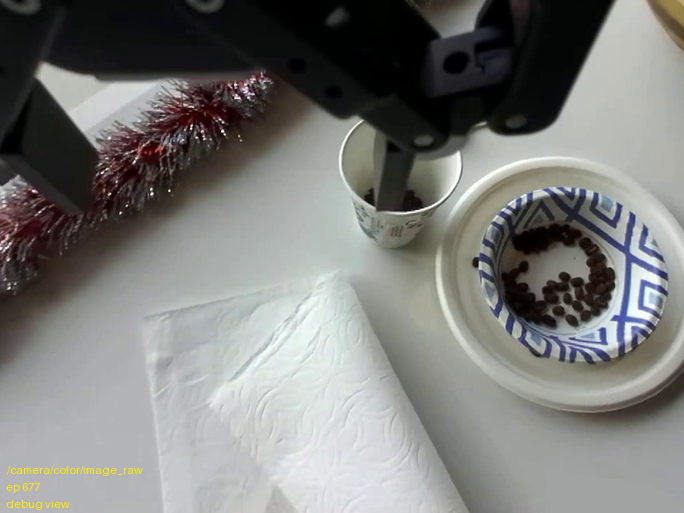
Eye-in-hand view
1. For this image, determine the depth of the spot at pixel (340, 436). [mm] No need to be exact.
The distance from the camera to the spot at pixel (340, 436) is 409mm.
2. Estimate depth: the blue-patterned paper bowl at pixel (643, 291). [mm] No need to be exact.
The depth of the blue-patterned paper bowl at pixel (643, 291) is 440mm.
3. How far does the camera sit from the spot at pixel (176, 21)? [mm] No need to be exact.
The distance between the lens and the spot at pixel (176, 21) is 83mm.
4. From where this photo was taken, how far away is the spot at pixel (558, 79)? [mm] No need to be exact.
The camera sees the spot at pixel (558, 79) at a depth of 97mm.
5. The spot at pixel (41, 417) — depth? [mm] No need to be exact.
In camera coordinates, the spot at pixel (41, 417) has a depth of 445mm.
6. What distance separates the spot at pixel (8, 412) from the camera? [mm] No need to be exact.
The spot at pixel (8, 412) appears at a camera distance of 447mm.
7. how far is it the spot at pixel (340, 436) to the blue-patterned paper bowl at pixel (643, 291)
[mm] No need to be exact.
From the spot at pixel (340, 436) to the blue-patterned paper bowl at pixel (643, 291) it is 277mm.
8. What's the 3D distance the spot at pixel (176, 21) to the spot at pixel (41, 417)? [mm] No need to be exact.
The distance from the spot at pixel (176, 21) to the spot at pixel (41, 417) is 464mm.
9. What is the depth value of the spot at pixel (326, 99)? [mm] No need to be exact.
The distance from the camera to the spot at pixel (326, 99) comes out to 95mm.
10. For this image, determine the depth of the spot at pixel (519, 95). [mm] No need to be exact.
The distance from the camera to the spot at pixel (519, 95) comes out to 100mm.
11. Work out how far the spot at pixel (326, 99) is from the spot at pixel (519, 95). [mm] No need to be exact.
As the crow flies, the spot at pixel (326, 99) to the spot at pixel (519, 95) is 37mm.
